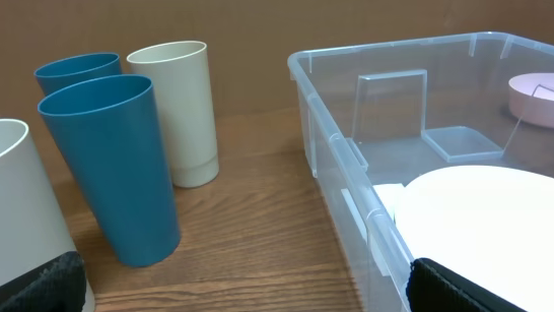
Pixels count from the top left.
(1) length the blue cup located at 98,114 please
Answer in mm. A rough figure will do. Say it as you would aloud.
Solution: One hundred seventy-nine millimetres
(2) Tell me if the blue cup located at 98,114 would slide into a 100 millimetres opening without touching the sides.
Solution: Yes
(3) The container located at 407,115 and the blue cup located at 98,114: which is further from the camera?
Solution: The container
